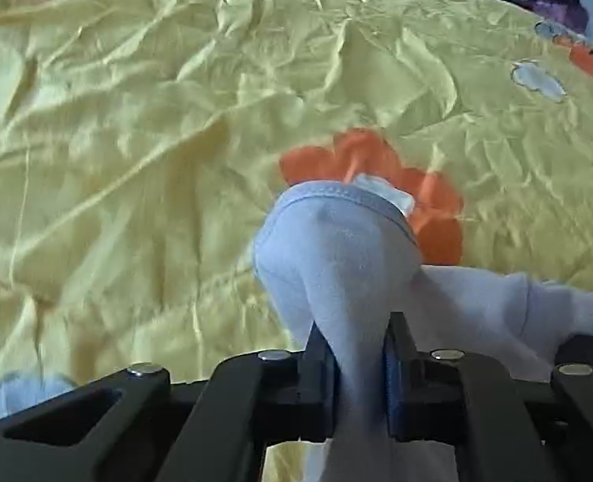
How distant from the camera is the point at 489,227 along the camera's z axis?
11.67 inches

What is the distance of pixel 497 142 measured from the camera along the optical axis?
36.5cm

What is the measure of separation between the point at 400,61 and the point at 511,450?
14.95 inches

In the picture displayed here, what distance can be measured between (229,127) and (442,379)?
212 millimetres

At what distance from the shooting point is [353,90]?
35.9cm

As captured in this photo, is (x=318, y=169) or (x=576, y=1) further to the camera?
(x=576, y=1)

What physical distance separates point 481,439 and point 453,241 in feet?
0.702

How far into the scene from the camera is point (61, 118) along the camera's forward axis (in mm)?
252

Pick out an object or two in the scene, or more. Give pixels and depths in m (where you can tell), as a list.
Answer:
- yellow bedspread (51, 134): 0.242 m
- small pale lilac-grey garment (343, 248)

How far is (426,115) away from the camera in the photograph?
14.30 inches

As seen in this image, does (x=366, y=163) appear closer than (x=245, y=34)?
Yes

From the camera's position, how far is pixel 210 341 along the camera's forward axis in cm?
20.0

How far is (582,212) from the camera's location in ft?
1.118

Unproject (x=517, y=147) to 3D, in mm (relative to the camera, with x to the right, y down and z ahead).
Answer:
(147, -61, 371)

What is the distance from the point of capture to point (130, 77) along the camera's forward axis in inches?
11.43

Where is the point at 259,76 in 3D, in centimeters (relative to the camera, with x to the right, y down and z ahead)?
(-2.2, -9.4, 33.3)

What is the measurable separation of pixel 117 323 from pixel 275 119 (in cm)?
15.5

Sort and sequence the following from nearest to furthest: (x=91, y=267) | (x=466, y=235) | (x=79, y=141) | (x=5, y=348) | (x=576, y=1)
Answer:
(x=5, y=348) < (x=91, y=267) < (x=79, y=141) < (x=466, y=235) < (x=576, y=1)
